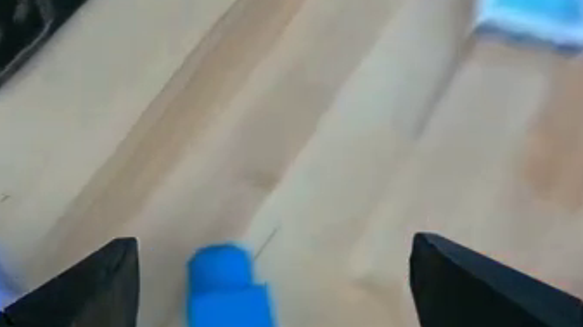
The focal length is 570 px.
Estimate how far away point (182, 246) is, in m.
0.255
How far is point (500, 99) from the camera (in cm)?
30.3
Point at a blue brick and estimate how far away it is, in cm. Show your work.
Location: (236, 322)
Endpoints: (187, 324), (274, 315)
Span in the image = √((274 - 187)² + (324 - 315)²) = 87 px
Real span ≈ 3.4 cm
Distance from the camera = focal length × real span / span in the image = 570 × 3.4 / 87 = 22.3 cm
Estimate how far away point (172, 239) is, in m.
0.256
